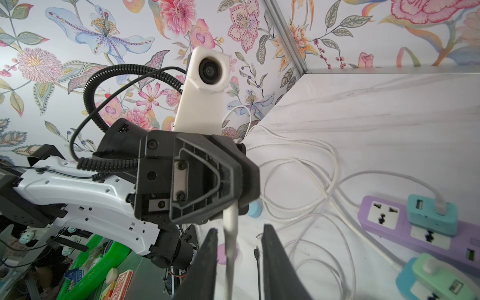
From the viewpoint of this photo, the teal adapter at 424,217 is 208 millimeters away.
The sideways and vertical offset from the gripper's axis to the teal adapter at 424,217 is 234 millimeters right and 81 millimeters down.
